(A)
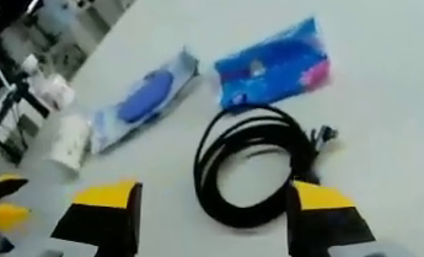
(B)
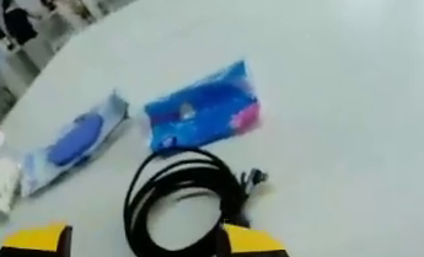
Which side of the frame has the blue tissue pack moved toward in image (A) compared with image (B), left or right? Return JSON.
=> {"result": "right"}
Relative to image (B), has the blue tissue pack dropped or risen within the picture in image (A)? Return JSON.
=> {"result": "risen"}
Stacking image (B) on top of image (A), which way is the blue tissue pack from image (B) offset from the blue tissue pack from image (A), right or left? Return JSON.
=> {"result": "left"}
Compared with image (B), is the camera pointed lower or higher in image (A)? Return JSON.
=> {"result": "lower"}
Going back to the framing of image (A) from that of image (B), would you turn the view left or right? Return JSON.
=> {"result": "left"}
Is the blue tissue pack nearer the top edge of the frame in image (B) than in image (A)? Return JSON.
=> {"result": "no"}
